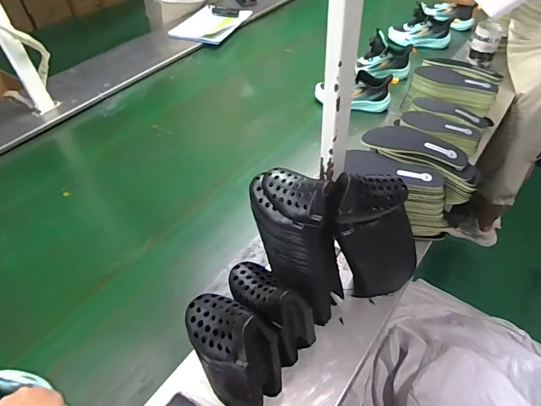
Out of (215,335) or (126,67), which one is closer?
(215,335)

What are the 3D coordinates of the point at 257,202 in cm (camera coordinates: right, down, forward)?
(-1.9, 0.0, 57.3)

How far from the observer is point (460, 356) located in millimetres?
823

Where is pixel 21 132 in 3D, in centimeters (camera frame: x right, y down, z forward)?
(-66.7, -19.0, 107.5)

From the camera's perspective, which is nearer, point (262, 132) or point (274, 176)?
point (274, 176)

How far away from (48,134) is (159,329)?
2.271ft

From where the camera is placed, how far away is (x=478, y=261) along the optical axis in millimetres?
1463

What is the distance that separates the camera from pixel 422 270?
1.487 m

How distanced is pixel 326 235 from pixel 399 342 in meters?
0.540

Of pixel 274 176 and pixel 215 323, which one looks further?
pixel 274 176

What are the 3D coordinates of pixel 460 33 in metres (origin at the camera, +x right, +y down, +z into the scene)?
(0.720, -0.639, 1.419)

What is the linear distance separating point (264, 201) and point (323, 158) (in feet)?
0.354

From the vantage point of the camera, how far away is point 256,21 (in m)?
1.484

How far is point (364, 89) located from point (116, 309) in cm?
80.7

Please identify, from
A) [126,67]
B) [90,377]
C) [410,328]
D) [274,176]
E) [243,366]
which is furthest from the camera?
[126,67]

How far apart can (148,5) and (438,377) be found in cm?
153.7

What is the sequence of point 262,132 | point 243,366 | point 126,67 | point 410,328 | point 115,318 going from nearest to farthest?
point 243,366
point 115,318
point 410,328
point 262,132
point 126,67

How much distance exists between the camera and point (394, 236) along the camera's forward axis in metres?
0.622

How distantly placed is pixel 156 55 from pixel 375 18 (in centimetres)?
151.9

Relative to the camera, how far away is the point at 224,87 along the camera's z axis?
49.03 inches

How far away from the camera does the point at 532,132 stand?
112.6 cm

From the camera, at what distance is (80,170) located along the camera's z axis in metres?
0.974

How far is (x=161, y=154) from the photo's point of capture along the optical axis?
1.020 meters
